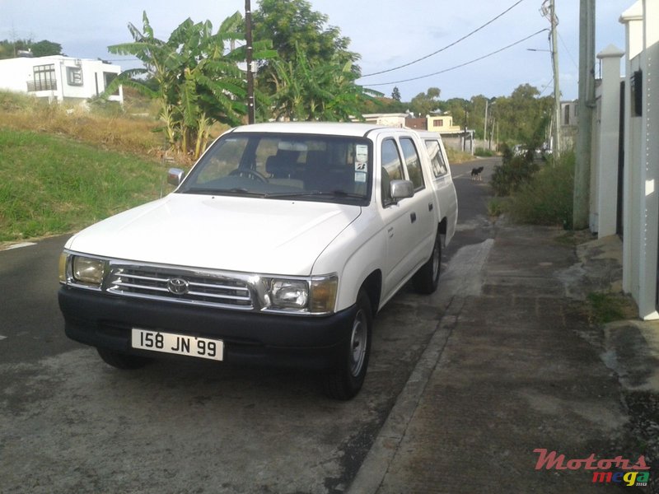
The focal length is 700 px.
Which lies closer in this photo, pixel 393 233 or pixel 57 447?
pixel 57 447

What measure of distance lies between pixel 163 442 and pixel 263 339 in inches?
32.3

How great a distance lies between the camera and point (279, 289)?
13.3 feet

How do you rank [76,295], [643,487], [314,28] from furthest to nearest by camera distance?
[314,28] → [76,295] → [643,487]

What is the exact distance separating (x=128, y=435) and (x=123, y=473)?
0.46 m

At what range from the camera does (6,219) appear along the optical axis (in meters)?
12.2

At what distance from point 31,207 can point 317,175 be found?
9208mm

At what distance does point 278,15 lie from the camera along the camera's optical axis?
38.9 m

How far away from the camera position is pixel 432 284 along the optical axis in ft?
25.4

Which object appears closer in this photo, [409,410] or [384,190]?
[409,410]

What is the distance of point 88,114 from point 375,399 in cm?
2401

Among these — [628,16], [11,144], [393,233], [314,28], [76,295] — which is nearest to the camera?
[76,295]

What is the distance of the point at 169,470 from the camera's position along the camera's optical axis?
369 cm

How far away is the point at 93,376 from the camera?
5059mm

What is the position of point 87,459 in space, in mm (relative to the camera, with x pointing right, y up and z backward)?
(-1313, -1156, -3785)

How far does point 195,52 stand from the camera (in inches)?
833

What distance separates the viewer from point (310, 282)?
401 centimetres

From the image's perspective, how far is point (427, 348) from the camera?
5805mm

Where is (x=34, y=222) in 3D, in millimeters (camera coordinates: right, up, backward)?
(-5169, 425, -12203)

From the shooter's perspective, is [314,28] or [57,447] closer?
[57,447]

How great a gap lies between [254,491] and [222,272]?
123 cm

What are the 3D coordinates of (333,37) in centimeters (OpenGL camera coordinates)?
(22, 1247, -4147)

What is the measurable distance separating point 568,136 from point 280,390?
1445 centimetres
